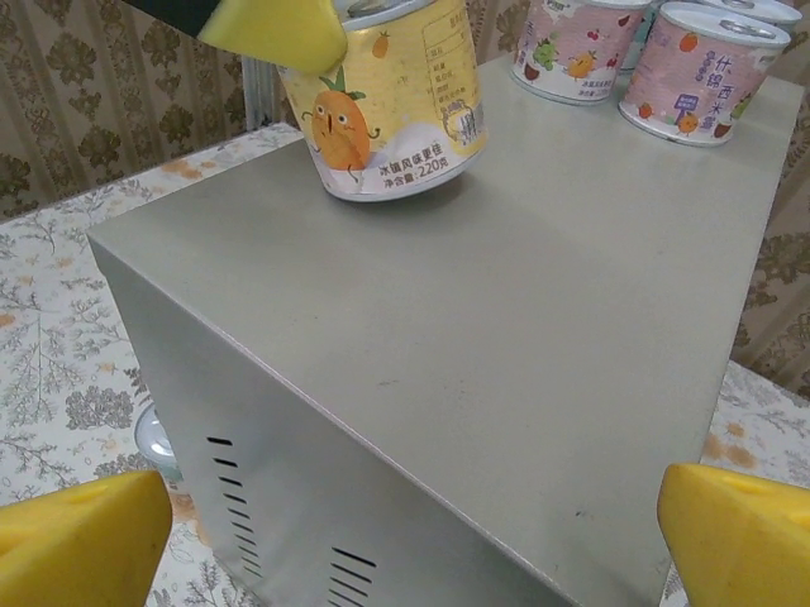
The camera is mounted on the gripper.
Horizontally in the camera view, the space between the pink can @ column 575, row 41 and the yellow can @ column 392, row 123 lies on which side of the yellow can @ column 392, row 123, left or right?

right

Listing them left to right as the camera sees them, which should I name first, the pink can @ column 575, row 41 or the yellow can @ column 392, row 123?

the yellow can

